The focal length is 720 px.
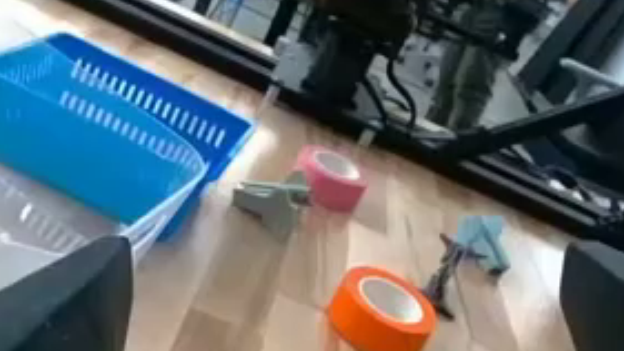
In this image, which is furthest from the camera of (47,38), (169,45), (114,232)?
(169,45)

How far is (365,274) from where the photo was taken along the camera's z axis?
0.474 m

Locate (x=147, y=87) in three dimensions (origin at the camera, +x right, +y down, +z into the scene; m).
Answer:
(-0.124, -0.066, 0.535)

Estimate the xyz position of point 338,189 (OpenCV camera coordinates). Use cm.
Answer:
(2.2, 1.2, 61.6)

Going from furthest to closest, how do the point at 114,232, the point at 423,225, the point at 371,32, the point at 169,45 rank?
the point at 169,45, the point at 371,32, the point at 423,225, the point at 114,232

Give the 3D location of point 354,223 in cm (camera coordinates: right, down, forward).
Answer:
(3.5, 4.0, 61.1)

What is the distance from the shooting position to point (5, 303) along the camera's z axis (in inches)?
3.17

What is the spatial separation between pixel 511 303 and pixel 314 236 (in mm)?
182

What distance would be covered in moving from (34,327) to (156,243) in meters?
0.380

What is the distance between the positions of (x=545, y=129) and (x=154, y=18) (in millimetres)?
477

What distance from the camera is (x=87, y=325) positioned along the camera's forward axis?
0.287ft

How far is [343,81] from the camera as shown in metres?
0.793

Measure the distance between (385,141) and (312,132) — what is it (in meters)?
0.099

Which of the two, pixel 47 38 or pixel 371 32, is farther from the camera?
pixel 371 32

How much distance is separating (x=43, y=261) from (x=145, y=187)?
0.274ft

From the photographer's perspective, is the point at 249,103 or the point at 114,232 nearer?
the point at 114,232

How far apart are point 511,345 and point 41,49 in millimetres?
403

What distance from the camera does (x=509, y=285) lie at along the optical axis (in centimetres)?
64.0

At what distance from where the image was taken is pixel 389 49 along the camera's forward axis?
76.6cm

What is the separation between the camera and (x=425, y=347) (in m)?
0.483

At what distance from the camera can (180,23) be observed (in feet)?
2.926

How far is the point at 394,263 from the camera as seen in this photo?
580mm
